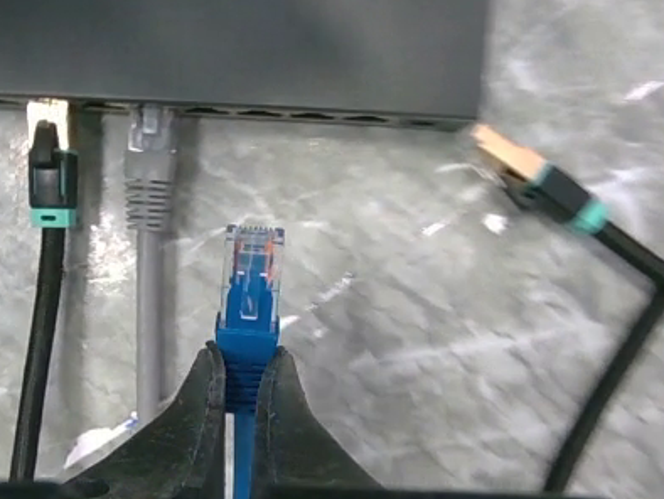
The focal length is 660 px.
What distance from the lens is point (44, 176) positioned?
0.581 feet

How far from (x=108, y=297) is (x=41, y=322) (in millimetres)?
22

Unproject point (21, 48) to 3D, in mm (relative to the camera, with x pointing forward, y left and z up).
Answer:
(167, 80, 52)

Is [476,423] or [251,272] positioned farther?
[476,423]

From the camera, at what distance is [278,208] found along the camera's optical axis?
0.647 ft

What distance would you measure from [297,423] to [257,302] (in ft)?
0.142

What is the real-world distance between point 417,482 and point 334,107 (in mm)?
115

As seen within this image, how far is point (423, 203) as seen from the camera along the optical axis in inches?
7.86

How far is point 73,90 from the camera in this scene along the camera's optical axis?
0.550ft

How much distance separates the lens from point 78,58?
168mm

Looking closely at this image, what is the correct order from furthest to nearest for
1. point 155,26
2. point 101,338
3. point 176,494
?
point 101,338, point 155,26, point 176,494

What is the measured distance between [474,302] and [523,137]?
50 millimetres

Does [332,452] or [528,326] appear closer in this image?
[332,452]

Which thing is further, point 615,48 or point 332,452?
point 615,48

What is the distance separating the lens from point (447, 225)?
0.200m

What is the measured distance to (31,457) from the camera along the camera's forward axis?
17.8 cm

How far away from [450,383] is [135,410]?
96mm

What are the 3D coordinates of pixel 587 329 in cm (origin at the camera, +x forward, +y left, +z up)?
(20.4, -7.6, -2.4)

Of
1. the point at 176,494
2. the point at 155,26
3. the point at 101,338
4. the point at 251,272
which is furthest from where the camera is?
the point at 101,338

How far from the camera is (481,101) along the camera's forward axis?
6.85 inches

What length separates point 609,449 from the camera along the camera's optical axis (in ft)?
0.676

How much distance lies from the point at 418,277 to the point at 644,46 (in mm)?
92

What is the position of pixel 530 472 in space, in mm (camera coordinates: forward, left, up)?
(205, -60, -68)
